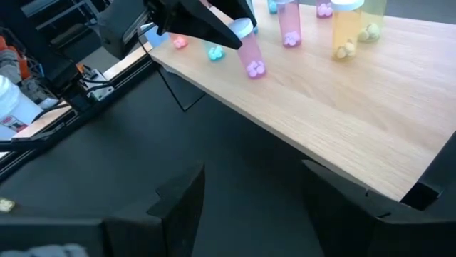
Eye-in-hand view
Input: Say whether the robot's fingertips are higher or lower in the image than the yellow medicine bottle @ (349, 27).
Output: In the image, the robot's fingertips appear lower than the yellow medicine bottle @ (349, 27).
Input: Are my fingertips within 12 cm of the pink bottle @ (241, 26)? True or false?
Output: False.
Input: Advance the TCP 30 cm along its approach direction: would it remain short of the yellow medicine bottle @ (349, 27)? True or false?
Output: False.
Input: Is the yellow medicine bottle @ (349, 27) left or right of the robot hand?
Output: For the yellow medicine bottle @ (349, 27), it's right.
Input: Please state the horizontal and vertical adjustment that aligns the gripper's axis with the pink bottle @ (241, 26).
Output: You'd move 0.1 cm to the right and 7.2 cm up.
